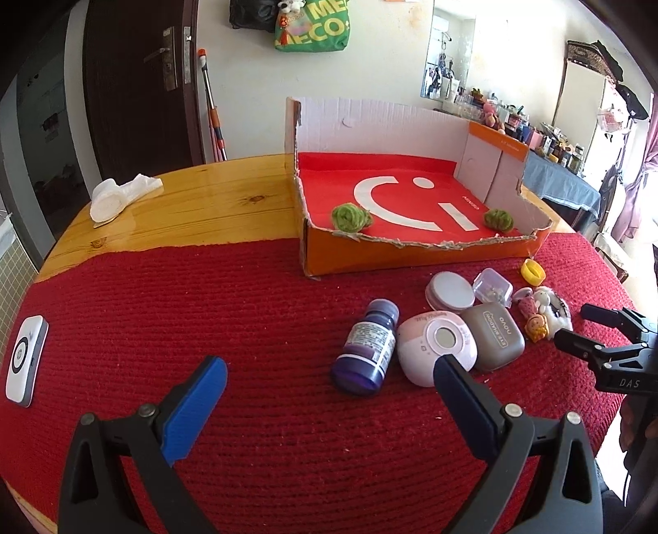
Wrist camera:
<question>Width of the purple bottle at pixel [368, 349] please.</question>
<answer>2.6 cm</answer>
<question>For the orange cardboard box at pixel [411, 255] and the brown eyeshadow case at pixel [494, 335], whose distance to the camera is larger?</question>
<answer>the orange cardboard box</answer>
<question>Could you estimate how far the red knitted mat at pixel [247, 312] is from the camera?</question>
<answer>15.6 cm</answer>
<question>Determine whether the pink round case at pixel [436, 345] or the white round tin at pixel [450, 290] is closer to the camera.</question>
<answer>the pink round case</answer>
